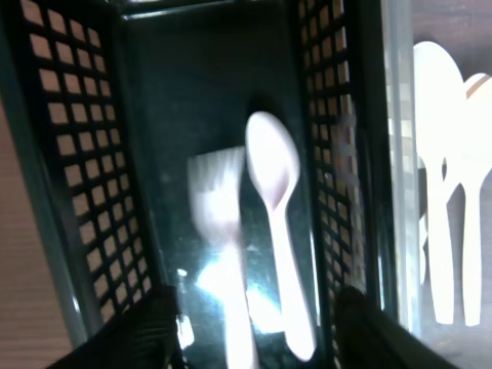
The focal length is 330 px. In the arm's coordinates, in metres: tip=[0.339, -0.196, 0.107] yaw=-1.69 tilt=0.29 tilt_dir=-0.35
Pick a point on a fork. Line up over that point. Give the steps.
Fork: at (215, 167)
Going straight down, the gripper lands at: (237, 209)
Offset right in the image ≈ -0.013 m
Offset up in the image ≈ 0.026 m
Image right, in the arm's axes = (cos(yaw), sin(yaw)) = (cos(-1.69), sin(-1.69)) = (-0.119, -0.993)
Image up, in the arm's axes = (-sin(yaw), cos(yaw)) = (0.993, -0.119)
Move = offset right × image right + offset up × image up = -0.013 × (-0.119, -0.993) + 0.026 × (0.993, -0.119) = (0.027, 0.010) m
New position = tip + move = (0.339, -0.196) + (0.027, 0.010) = (0.366, -0.186) m
Length of the move = √(0.027² + 0.010²) = 0.029 m
Already lined up (within 0.02 m)? 0.029 ≥ 0.02, so no
